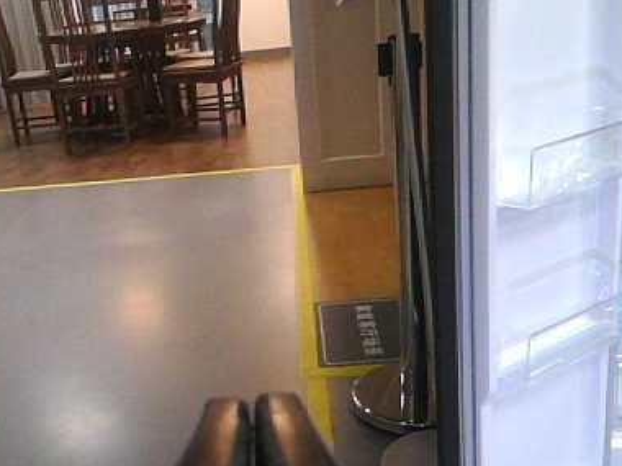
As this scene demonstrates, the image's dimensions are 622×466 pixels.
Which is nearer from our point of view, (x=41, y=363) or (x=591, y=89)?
(x=591, y=89)

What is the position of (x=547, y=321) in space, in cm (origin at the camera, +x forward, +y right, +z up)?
(135.0, 38.1, -14.4)

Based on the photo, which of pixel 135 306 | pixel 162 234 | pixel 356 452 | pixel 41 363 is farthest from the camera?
pixel 162 234

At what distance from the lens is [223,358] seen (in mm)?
2244

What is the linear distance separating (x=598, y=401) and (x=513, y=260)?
1.171 ft

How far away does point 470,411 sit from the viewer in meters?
1.277

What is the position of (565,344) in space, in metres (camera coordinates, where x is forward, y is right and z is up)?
(1.356, 0.411, -0.182)

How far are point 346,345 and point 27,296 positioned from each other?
1.233 meters

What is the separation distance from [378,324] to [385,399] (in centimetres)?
48.6

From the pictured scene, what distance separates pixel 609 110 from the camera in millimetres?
1304

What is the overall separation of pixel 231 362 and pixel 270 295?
19.70 inches

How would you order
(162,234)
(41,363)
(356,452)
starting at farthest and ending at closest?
1. (162,234)
2. (41,363)
3. (356,452)

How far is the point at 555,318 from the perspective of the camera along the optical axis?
1358 mm

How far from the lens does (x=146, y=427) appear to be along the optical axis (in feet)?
6.290

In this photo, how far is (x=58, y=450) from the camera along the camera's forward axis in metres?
1.841

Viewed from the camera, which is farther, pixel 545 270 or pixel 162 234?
pixel 162 234

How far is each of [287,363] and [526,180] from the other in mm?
1127

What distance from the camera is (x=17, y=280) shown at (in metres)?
2.983

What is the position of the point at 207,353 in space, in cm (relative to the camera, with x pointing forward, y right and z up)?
(228.0, -29.6, -34.6)

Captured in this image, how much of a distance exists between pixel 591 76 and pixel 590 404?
1.865ft

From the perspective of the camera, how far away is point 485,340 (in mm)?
1265

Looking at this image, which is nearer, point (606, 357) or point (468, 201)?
point (468, 201)

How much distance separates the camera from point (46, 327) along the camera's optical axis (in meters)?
2.540
